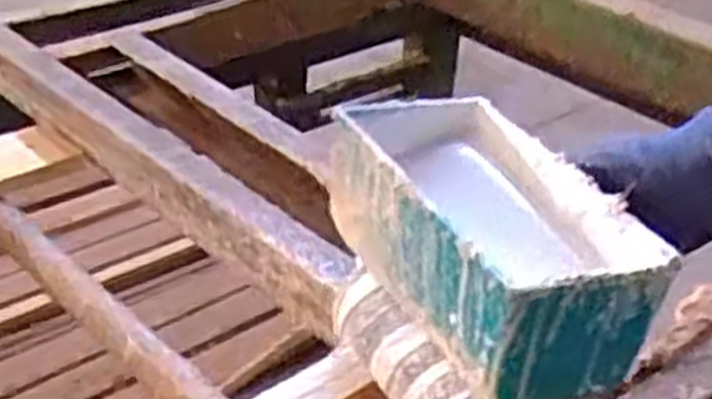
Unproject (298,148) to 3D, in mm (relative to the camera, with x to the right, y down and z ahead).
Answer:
(-51, -45, 863)

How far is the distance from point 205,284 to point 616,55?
3.812ft

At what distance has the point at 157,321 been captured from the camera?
6.621 feet

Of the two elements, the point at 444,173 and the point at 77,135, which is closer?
the point at 444,173

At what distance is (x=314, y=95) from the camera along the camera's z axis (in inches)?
64.07

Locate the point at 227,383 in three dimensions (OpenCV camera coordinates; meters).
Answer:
(-0.234, 0.334, 1.764)

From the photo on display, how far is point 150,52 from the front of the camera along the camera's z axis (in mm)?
1021

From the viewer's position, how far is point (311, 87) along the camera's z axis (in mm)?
1619

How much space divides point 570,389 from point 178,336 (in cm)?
154.9

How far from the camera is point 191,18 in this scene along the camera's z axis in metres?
1.121

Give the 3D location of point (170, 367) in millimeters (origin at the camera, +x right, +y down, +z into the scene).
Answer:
(-135, 122, 708)

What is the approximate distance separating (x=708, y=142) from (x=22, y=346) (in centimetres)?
156.1

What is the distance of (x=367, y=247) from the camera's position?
55.4 cm

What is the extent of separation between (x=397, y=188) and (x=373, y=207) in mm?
34

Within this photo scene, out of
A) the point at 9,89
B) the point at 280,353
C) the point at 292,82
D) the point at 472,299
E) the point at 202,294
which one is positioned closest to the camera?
the point at 472,299

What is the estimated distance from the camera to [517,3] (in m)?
1.187

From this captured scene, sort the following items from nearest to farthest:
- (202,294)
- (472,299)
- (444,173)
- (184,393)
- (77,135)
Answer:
(472,299)
(444,173)
(184,393)
(77,135)
(202,294)

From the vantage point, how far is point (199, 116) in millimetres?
990

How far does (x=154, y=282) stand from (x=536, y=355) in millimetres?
1659

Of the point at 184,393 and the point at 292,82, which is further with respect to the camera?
the point at 292,82

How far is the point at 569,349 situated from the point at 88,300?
0.451m

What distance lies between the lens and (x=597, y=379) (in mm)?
473

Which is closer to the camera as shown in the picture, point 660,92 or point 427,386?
point 427,386
